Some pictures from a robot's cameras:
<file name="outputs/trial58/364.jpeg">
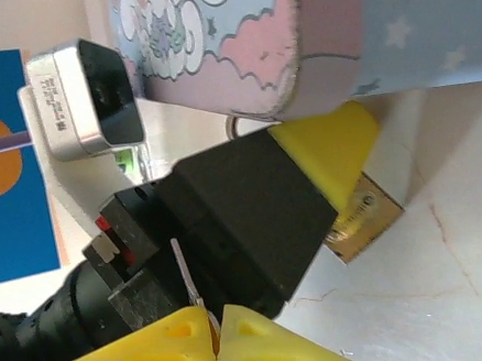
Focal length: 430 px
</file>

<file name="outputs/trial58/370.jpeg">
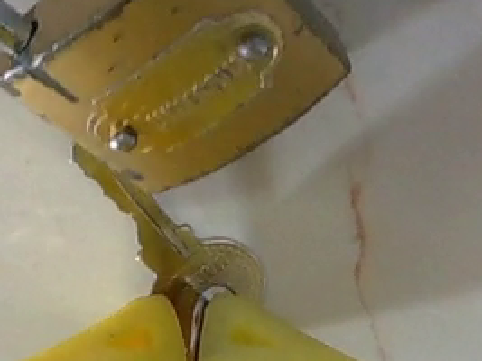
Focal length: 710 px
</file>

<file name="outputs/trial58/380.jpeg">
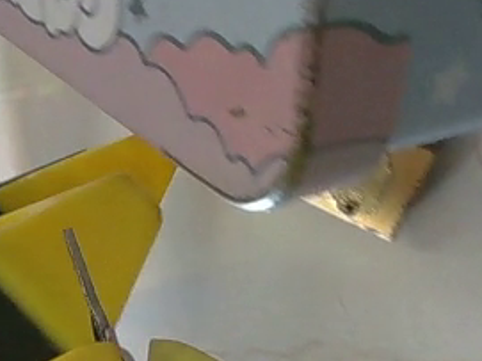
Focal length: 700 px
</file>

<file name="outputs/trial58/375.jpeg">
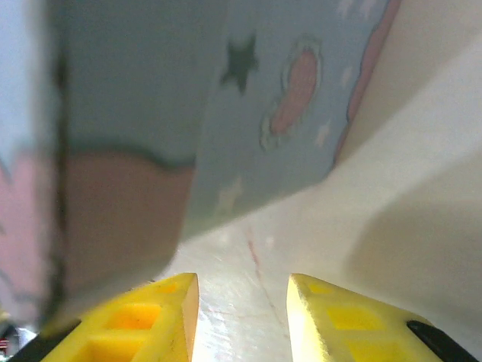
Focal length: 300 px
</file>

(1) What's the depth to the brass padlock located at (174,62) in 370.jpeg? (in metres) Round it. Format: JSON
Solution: {"estimate_m": 0.07}
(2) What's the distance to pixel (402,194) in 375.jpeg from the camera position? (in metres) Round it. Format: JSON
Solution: {"estimate_m": 0.08}
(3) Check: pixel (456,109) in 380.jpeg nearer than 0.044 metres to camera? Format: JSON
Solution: {"estimate": false}
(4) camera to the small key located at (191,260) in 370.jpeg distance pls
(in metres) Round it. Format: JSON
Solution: {"estimate_m": 0.10}
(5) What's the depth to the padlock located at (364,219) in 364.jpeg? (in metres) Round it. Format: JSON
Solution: {"estimate_m": 0.17}
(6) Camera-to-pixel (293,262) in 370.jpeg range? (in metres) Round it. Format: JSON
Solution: {"estimate_m": 0.10}
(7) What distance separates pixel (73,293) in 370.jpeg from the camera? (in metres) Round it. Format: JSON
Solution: {"estimate_m": 0.10}
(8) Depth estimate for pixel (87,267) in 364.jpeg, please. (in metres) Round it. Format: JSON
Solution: {"estimate_m": 0.18}
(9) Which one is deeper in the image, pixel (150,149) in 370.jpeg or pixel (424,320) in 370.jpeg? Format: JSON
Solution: {"estimate": "pixel (424,320) in 370.jpeg"}
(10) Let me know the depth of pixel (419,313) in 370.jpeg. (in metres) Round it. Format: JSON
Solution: {"estimate_m": 0.10}
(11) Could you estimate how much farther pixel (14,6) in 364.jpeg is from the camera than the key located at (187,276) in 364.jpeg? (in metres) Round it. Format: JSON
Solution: {"estimate_m": 0.64}
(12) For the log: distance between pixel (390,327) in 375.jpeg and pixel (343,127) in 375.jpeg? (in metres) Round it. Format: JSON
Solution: {"estimate_m": 0.05}
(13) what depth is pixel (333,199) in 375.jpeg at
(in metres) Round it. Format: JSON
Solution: {"estimate_m": 0.09}
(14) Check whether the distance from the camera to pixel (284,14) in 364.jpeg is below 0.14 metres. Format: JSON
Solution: {"estimate": true}
